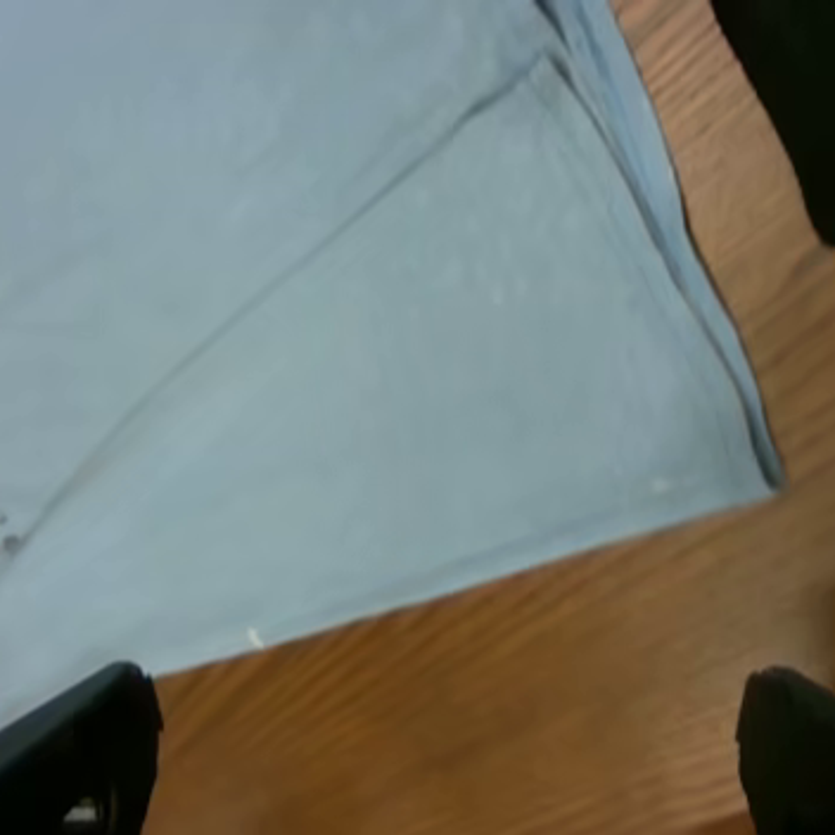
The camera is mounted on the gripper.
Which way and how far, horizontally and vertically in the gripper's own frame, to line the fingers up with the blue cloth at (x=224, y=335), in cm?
Left 10.6 cm / down 4.0 cm
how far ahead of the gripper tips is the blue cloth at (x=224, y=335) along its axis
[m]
0.271 m
